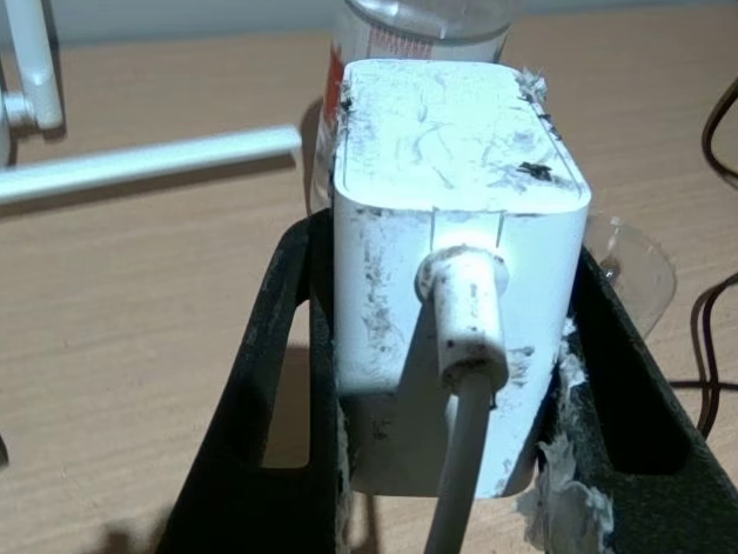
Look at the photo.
Q1. Point to a white cube adapter.
A1. x=457, y=159

Q2. what is distance of point x=133, y=120 to the camera
I need it in m. Roughly is fine.
A2. approximately 0.37 m

